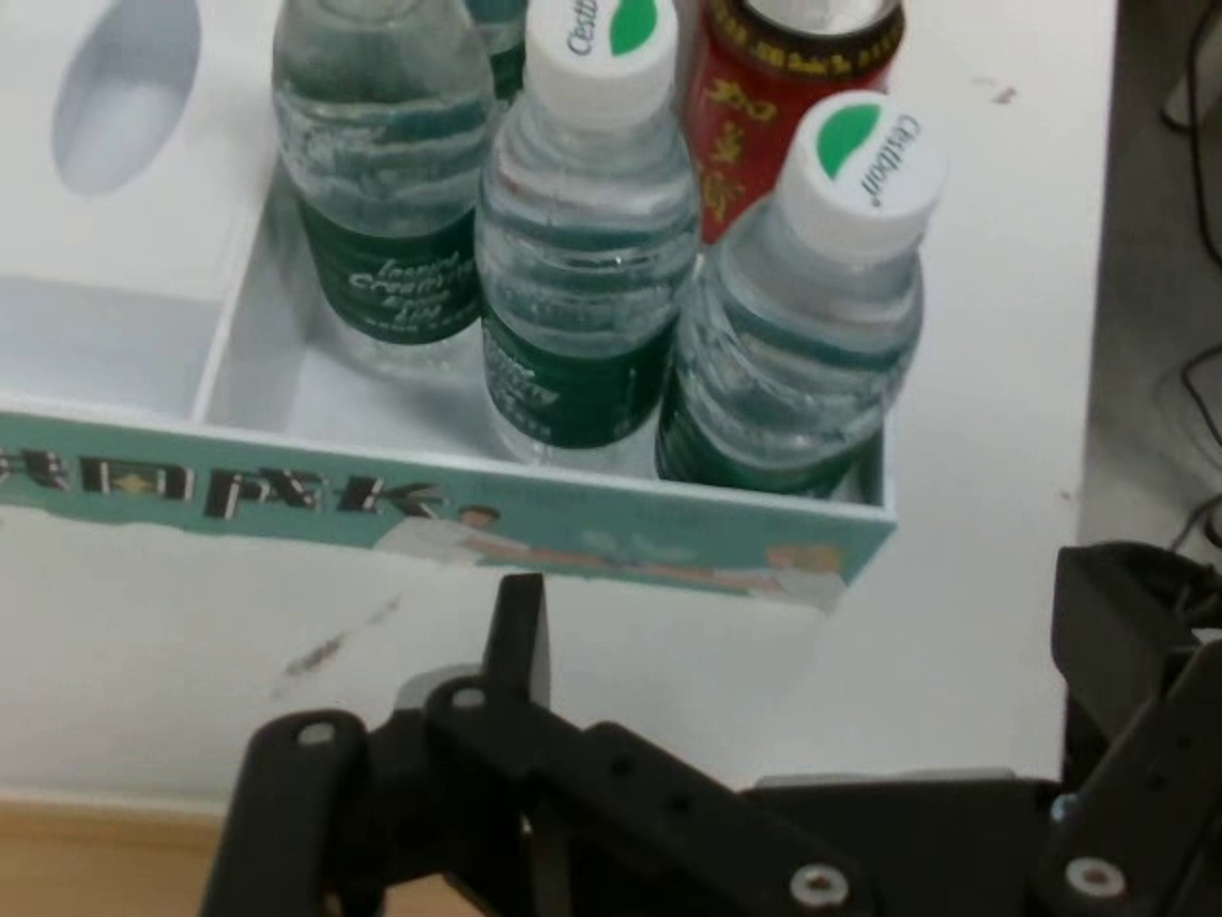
How wide is the bottle at 799,329, so I know how far to open the claw? Round it. Say it as you would aloud. Answer: Five centimetres.
So how far away from us is the bottle at 799,329 in this picture? Round it. Say it as you would aloud. Answer: Twenty-six centimetres.
